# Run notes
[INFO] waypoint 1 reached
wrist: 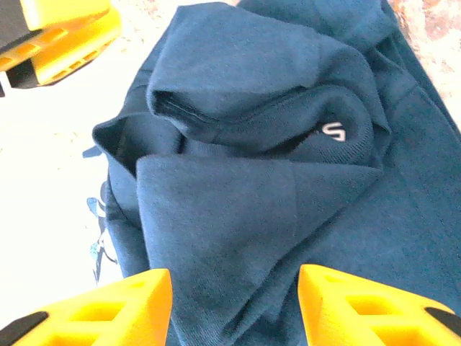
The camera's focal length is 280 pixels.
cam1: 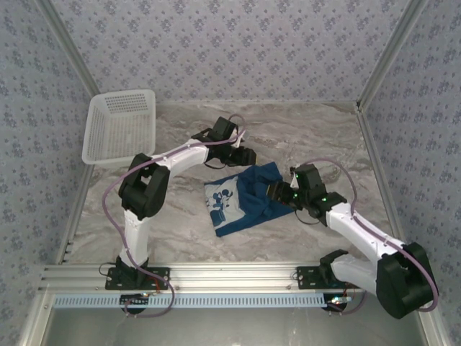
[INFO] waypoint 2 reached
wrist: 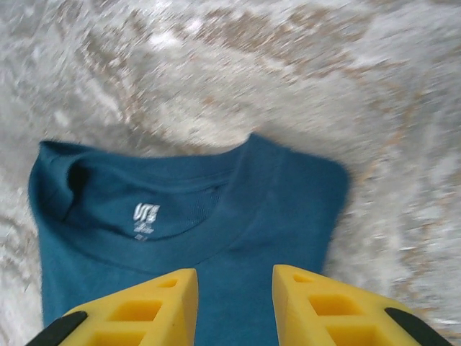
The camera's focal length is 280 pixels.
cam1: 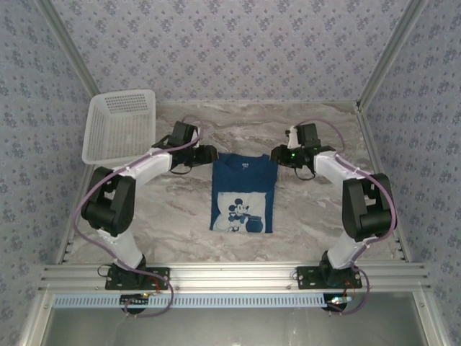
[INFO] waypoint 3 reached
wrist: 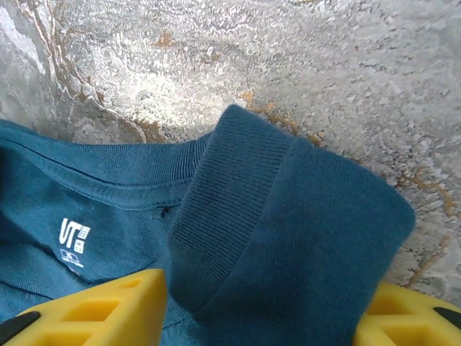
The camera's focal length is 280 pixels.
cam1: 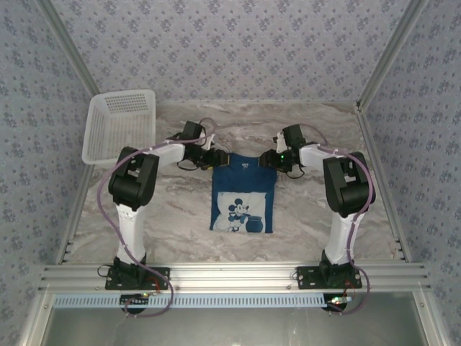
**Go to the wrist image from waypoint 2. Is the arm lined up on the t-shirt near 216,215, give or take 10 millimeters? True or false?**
false

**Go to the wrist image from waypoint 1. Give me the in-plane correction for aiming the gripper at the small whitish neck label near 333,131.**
52 millimeters right and 29 millimeters up

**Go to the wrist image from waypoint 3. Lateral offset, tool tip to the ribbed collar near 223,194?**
3 millimeters left

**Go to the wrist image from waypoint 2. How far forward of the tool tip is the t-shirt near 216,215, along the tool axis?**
73 millimeters

